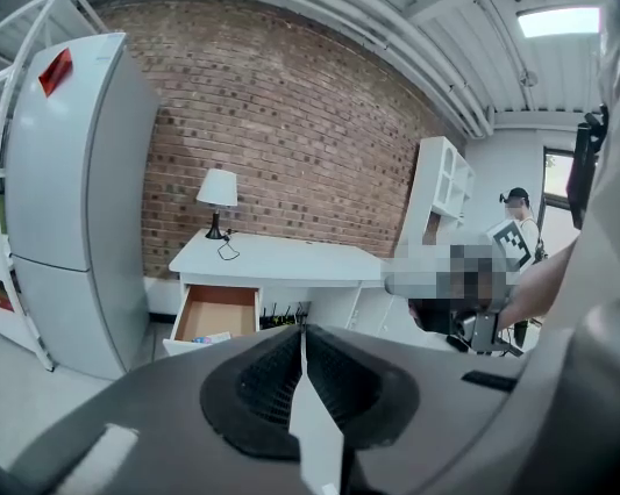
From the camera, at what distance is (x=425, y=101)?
1456mm

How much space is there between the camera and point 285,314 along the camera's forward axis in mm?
1405

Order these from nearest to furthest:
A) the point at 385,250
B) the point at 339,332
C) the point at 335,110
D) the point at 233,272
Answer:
the point at 339,332 < the point at 233,272 < the point at 335,110 < the point at 385,250

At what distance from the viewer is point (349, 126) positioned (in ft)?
4.00

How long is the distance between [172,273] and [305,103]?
5.028 feet

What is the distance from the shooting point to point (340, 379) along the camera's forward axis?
76mm

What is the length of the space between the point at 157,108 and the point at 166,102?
0.08 m

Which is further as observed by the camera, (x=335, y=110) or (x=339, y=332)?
(x=335, y=110)

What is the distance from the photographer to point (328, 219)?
139.7 cm

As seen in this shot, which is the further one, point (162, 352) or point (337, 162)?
point (337, 162)

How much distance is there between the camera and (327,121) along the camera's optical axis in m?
1.14

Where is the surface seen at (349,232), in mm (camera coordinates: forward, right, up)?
(1527, 348, 126)

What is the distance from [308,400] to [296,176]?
1.40 m

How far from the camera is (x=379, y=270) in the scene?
103.9cm

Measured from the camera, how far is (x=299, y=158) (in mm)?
1150

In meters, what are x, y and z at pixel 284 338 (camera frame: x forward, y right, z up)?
(0.090, -0.014, -0.050)

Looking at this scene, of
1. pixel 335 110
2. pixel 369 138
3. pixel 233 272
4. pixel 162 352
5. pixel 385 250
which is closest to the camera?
pixel 233 272

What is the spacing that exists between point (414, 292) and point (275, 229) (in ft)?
3.72

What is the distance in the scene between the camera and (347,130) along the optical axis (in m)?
1.22

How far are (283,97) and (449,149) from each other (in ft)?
5.31

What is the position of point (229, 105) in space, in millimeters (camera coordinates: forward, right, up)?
(854, -499, 902)

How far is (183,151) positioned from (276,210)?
2.381ft

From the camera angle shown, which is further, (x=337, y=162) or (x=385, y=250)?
(x=385, y=250)
